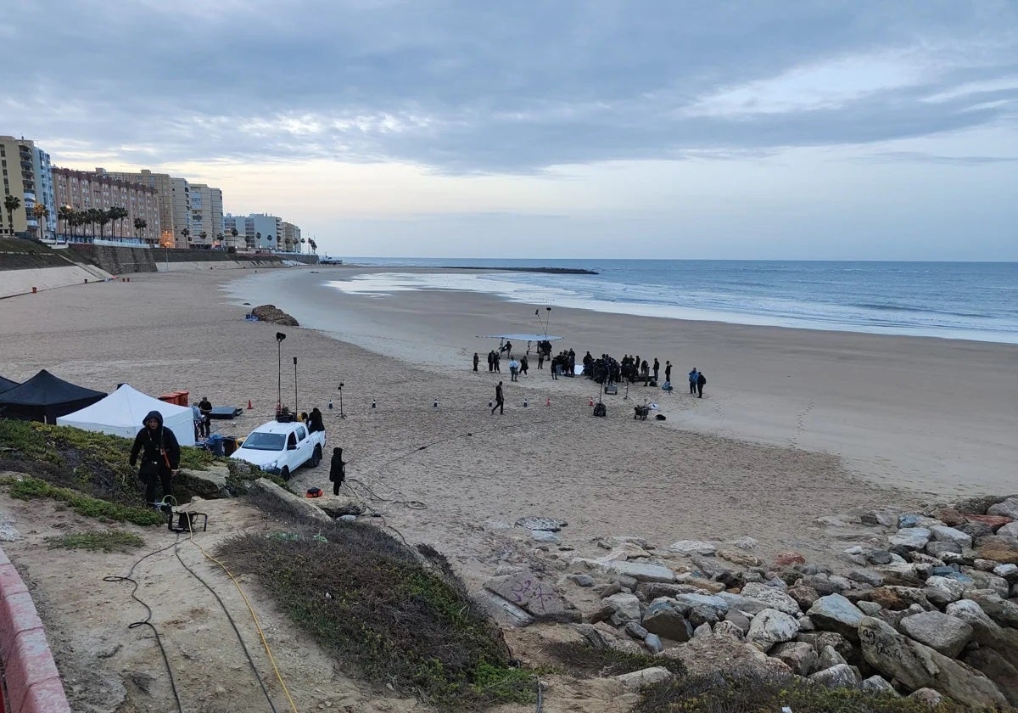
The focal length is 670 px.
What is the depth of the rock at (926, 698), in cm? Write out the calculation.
Opposite edges: (912, 692), (943, 703)
Actual size: about 31.4 cm
Size in the image = sqrt((943 - 912)^2 + (703 - 692)^2) = 33 px
Distance = focal length * actual size / size in the image = 670 * 31.4 / 33 = 637.5 cm
